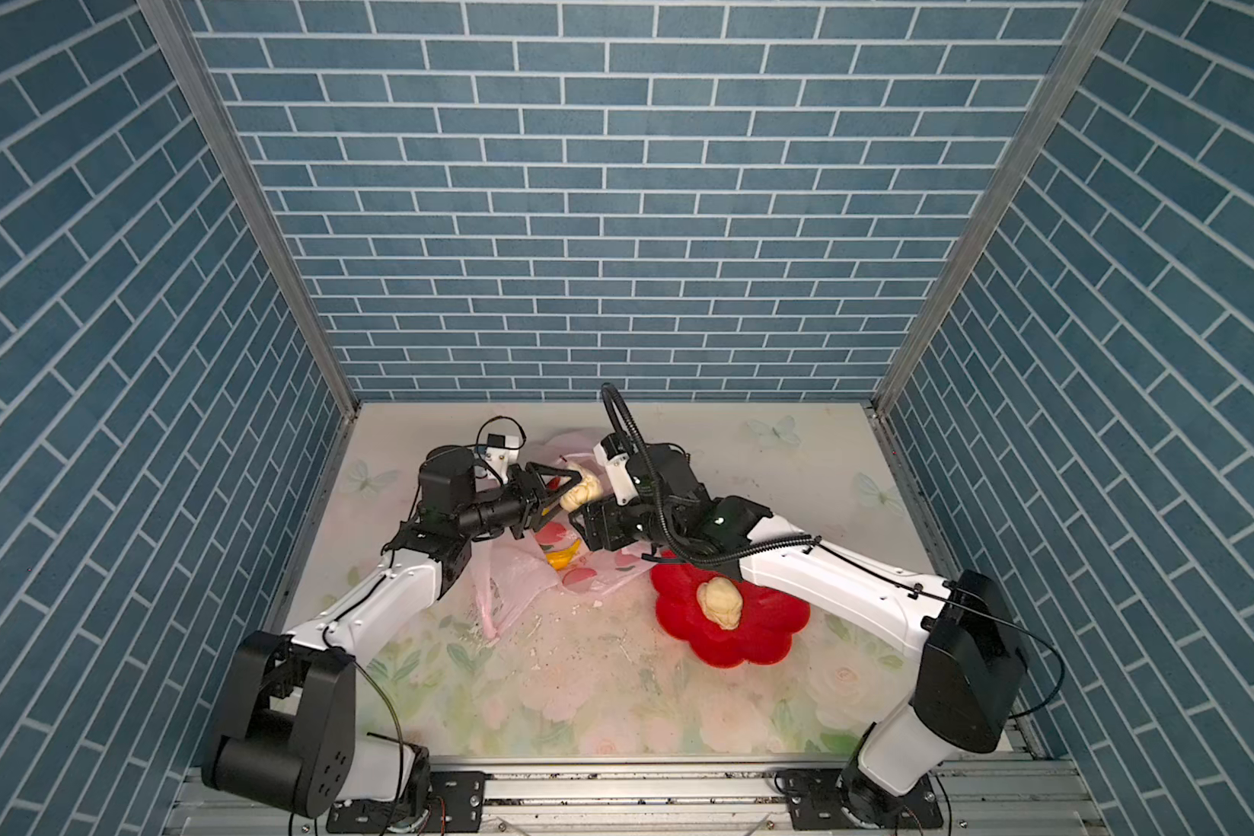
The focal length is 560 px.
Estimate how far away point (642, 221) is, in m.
0.943
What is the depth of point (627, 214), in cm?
93.7
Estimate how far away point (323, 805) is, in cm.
44.3
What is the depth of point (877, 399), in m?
1.265
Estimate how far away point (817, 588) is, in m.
0.526
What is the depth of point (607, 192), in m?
0.911
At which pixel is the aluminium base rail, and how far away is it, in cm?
(483, 833), 73.1 cm
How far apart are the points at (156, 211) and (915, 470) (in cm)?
135.9
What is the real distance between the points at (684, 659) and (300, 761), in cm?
58.8
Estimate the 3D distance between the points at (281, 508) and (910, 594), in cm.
99.2
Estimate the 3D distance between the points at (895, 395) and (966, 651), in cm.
93.3
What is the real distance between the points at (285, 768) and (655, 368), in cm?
95.5
